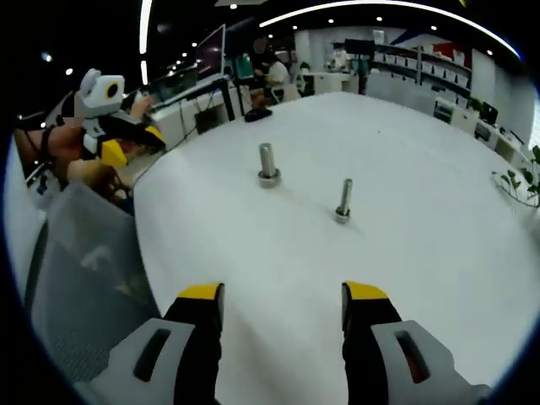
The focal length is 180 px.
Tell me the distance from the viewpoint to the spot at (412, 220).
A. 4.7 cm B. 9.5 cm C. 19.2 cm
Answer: C. 19.2 cm
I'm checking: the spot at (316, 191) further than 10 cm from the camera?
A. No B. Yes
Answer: B. Yes
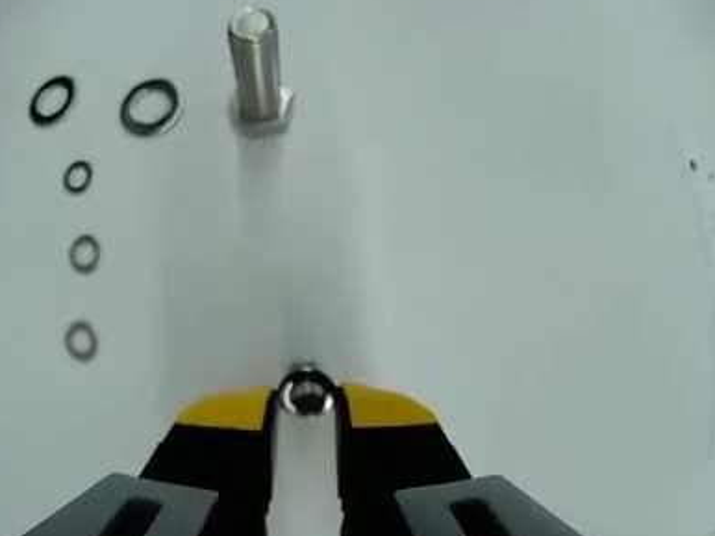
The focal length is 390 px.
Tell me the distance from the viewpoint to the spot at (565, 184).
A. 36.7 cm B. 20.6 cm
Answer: B. 20.6 cm
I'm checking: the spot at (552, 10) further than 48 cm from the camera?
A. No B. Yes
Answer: A. No
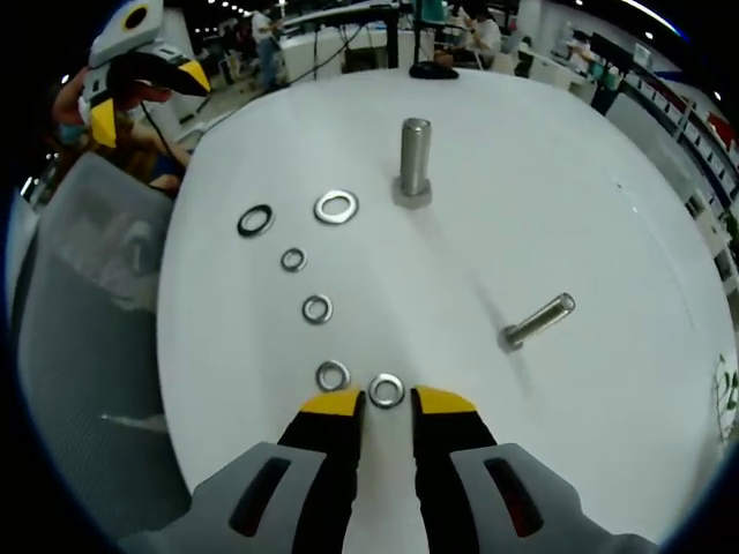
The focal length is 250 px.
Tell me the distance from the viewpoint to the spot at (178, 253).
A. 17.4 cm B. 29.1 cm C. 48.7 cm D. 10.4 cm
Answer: A. 17.4 cm
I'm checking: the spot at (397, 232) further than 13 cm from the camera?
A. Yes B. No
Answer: A. Yes
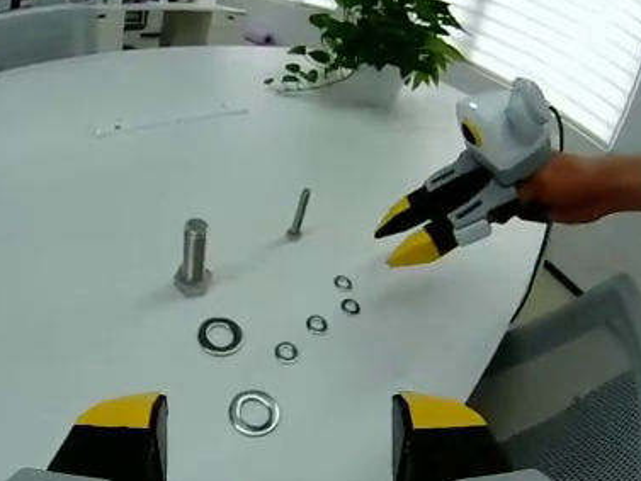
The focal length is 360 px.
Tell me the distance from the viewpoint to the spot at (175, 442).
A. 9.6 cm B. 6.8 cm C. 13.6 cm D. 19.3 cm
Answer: D. 19.3 cm
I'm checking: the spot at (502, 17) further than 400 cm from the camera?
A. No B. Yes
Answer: A. No
